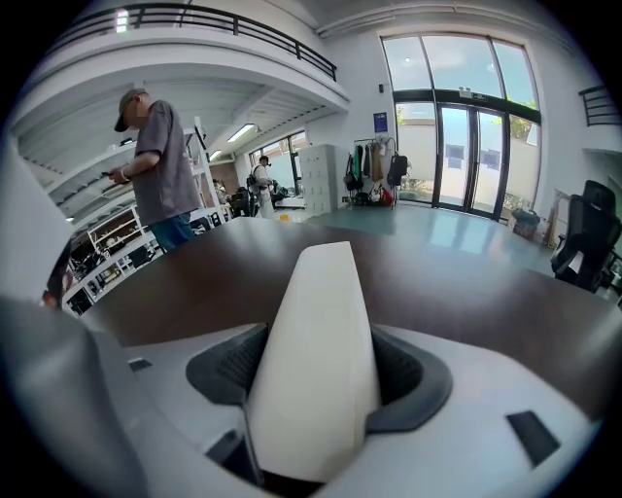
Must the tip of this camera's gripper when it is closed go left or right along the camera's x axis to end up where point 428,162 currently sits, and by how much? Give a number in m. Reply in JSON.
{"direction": "right", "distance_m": 2.665}

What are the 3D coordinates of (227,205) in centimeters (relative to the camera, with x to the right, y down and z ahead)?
(-222.9, -115.2, 342.6)

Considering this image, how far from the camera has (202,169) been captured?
114.6 cm

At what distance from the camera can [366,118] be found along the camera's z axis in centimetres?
262.3

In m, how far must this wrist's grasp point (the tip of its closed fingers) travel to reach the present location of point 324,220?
3.18

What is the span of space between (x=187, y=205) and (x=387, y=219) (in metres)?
2.92

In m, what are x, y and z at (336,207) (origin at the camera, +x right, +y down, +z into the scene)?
(0.706, -1.261, 4.251)

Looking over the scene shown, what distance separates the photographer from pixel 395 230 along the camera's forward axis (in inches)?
85.65

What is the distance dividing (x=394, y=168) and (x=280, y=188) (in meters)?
4.01

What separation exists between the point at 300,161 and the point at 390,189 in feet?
8.27

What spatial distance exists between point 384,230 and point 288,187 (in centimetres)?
436.2

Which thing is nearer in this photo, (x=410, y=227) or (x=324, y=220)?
(x=410, y=227)

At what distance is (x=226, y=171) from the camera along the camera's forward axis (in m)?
4.91

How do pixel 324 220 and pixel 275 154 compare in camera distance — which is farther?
pixel 275 154

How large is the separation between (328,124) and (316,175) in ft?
4.72

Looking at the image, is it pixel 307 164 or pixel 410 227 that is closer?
pixel 410 227

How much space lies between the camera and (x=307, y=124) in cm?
346.7

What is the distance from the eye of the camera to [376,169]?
275.3cm

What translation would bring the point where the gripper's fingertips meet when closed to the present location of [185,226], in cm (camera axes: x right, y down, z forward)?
(-73.3, -19.0, 57.5)

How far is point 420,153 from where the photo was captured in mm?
2568

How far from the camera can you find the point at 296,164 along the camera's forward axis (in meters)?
4.70

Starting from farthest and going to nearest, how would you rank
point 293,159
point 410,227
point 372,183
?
point 293,159 → point 372,183 → point 410,227

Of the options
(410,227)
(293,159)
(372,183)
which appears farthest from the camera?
(293,159)

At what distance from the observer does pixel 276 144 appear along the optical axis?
462.1cm

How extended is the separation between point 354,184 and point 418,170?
1.62 meters

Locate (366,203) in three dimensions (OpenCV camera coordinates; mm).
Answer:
(1400, -1200, 3595)
